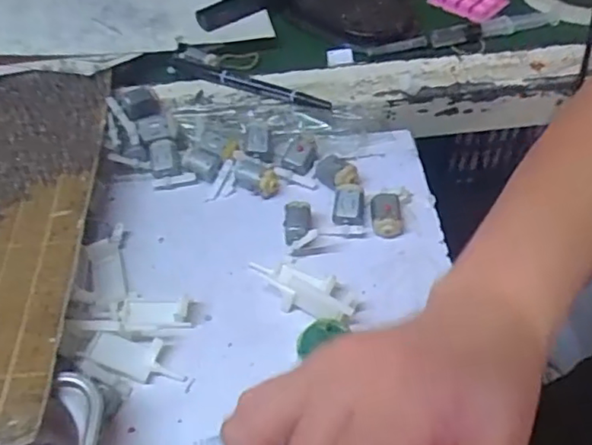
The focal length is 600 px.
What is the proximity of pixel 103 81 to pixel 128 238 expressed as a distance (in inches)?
5.16

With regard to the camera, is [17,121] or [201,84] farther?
[201,84]

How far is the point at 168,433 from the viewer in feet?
1.04

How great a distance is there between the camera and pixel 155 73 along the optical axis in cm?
48.5

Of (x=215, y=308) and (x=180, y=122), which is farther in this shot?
(x=180, y=122)

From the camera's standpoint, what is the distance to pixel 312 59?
50.0 cm

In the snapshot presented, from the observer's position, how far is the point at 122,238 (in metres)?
0.40

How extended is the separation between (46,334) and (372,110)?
10.87 inches

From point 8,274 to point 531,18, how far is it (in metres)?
0.47

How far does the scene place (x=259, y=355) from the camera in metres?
0.34

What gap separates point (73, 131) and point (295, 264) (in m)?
0.18

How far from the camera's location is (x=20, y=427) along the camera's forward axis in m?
0.27

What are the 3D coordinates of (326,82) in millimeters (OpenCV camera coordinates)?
(24, -110, 474)

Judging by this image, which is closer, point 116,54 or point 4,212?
point 4,212

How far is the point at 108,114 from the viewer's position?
428 mm

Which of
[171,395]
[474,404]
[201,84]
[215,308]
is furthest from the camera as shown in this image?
[201,84]

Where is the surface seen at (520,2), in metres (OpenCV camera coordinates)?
(0.205, -0.200, 0.548)

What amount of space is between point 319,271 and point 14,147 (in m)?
0.22

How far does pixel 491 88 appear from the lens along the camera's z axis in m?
0.47

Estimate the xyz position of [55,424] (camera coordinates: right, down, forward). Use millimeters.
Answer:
(-124, 104, 309)

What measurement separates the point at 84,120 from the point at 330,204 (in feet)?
0.59

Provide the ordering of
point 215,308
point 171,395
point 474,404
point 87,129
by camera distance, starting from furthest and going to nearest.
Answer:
point 87,129 → point 215,308 → point 171,395 → point 474,404

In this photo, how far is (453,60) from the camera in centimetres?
48.7
